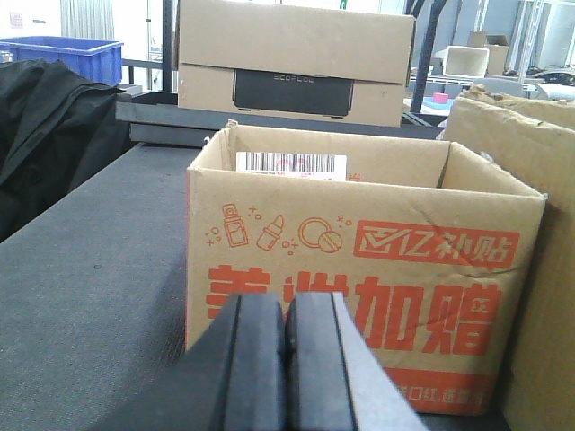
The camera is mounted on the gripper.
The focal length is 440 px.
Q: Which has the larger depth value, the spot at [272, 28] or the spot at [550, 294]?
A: The spot at [272, 28]
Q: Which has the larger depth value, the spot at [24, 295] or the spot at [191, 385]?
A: The spot at [24, 295]
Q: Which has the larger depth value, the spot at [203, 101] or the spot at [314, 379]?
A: The spot at [203, 101]
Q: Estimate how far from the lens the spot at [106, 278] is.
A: ~43.1 cm
